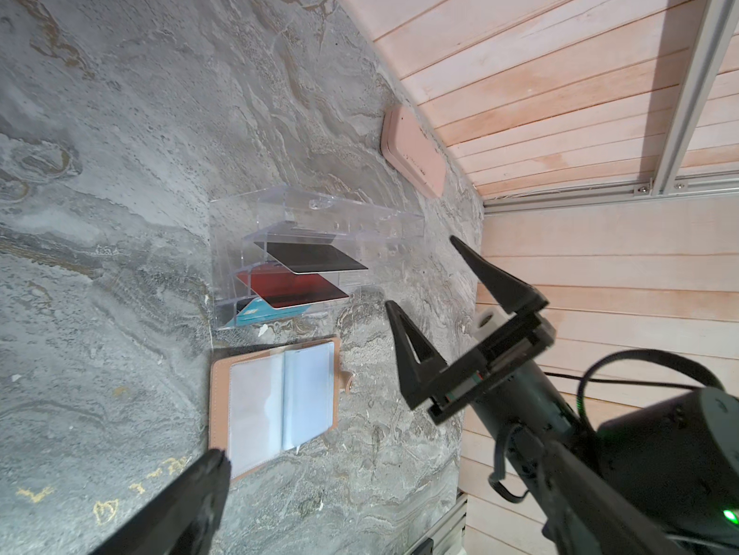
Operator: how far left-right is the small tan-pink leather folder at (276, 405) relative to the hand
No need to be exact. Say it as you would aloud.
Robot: left ten centimetres
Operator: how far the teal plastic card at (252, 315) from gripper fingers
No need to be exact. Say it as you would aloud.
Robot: twenty-three centimetres
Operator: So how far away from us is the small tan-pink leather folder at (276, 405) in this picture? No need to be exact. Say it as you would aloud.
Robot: thirty-one centimetres
